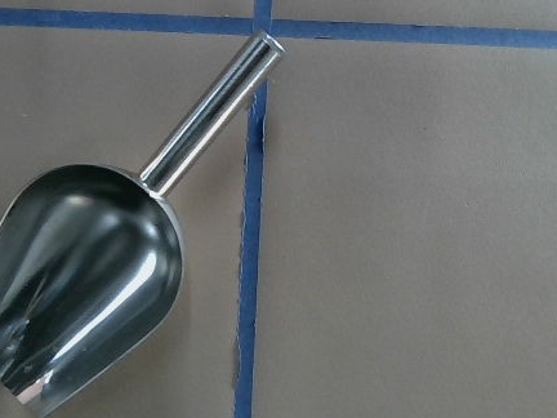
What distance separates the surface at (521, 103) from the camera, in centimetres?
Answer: I'd say 35.6 centimetres.
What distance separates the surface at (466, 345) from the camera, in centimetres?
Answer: I'd say 35.5 centimetres.
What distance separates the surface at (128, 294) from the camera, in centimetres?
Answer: I'd say 31.1 centimetres.
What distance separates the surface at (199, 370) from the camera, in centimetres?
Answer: I'd say 34.6 centimetres.
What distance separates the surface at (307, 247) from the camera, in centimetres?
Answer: I'd say 34.9 centimetres.
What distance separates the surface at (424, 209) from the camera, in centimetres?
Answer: I'd say 35.3 centimetres.
